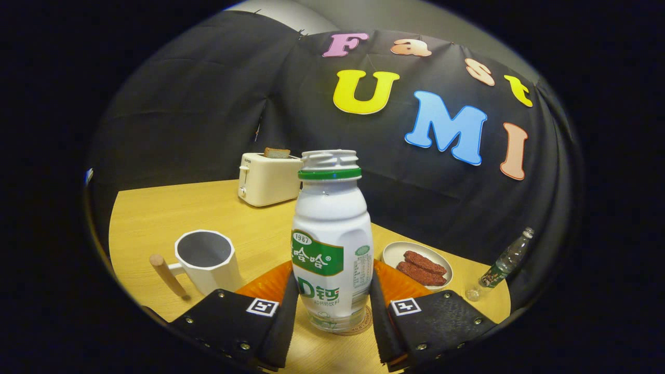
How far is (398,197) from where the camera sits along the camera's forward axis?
735 mm

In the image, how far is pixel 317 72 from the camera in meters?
0.837

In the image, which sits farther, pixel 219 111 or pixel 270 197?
pixel 219 111

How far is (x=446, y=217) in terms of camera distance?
0.641 m

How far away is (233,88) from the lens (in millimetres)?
741

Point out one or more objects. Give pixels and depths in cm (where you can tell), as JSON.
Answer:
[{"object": "white angular cup", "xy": [208, 260]}, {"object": "round coaster", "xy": [364, 325]}, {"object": "cream toaster", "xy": [267, 179], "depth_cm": 53.9}, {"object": "wooden table", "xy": [156, 213]}, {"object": "clear bottle", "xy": [501, 267]}, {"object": "white bottle", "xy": [332, 218], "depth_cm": 8.7}]

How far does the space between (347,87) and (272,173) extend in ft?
2.265

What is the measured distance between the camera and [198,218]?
37.5 centimetres

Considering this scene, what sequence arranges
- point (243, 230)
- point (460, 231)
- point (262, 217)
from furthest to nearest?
1. point (460, 231)
2. point (262, 217)
3. point (243, 230)

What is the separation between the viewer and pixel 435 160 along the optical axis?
63.0 centimetres

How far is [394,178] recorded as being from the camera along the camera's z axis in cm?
73.2

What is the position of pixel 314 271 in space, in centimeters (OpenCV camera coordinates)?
(-1.4, 5.3, 9.1)

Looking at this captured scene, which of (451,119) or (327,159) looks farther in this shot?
(451,119)

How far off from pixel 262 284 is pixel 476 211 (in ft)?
2.671

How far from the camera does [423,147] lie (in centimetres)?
64.5

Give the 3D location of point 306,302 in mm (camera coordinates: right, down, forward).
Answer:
(-24, 97, 105)

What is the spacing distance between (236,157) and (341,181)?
1.203 m

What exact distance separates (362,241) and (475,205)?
29.69 inches
